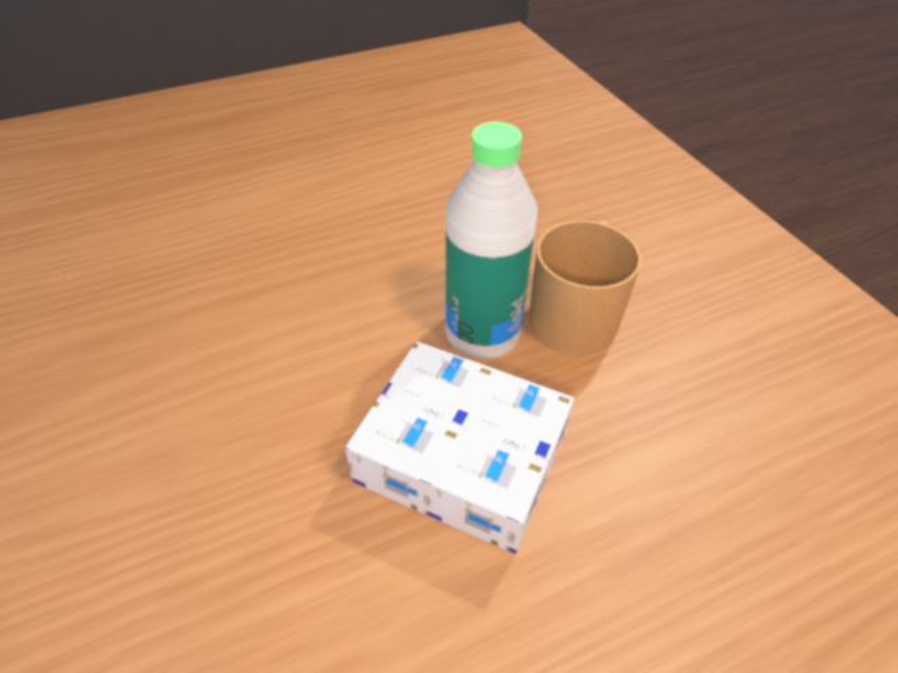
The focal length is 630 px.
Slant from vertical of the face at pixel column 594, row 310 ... 1°
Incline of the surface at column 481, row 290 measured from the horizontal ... 90°
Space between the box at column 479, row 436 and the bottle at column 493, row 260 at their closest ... 3.7 cm
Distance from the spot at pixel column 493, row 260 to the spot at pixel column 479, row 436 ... 11.7 cm
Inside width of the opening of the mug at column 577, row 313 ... 7.2 cm
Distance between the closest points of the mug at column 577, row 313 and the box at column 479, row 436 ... 7.0 cm
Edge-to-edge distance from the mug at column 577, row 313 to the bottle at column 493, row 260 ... 0.6 cm
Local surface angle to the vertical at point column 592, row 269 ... 2°
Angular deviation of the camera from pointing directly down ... 42°
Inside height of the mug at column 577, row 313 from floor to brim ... 7.0 cm
